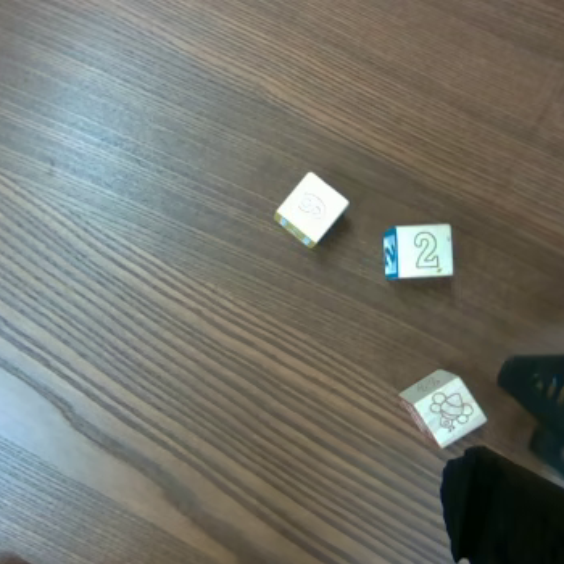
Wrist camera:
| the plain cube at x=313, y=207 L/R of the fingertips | right |
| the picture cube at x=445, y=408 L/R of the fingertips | right |
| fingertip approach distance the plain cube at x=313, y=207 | 22 cm |
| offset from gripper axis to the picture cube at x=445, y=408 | 13 cm to the right, 11 cm down |
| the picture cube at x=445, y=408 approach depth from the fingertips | 16 cm |
